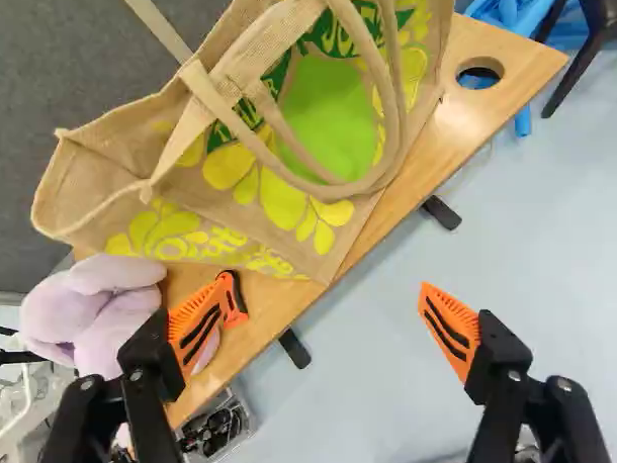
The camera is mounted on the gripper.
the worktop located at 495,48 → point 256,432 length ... 1443 millimeters.
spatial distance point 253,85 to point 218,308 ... 200 millimeters.
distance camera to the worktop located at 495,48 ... 440 millimeters.
